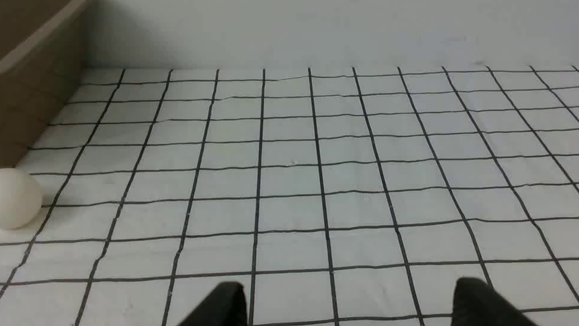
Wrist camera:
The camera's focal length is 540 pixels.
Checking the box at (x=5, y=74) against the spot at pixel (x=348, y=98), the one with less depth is the box at (x=5, y=74).
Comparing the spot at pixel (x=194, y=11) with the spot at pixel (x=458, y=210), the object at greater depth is the spot at pixel (x=194, y=11).
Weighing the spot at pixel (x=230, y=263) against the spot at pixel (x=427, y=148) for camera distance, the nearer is the spot at pixel (x=230, y=263).
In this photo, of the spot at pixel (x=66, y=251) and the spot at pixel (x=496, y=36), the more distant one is the spot at pixel (x=496, y=36).
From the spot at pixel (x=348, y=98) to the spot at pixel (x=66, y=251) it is 28.7 cm.
